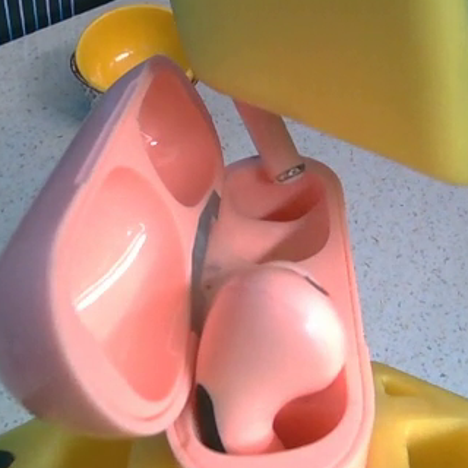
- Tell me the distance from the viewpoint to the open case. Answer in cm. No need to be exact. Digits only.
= 6
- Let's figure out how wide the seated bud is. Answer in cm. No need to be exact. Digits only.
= 2
